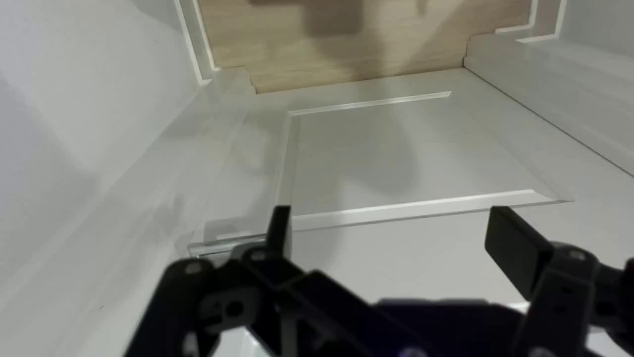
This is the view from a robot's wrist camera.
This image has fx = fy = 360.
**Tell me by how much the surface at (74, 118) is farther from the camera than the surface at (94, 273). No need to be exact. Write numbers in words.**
one hundred seventy millimetres

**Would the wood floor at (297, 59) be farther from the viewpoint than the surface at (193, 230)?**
yes

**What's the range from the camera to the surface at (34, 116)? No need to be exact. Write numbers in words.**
five hundred nine millimetres

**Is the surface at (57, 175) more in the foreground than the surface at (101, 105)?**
yes

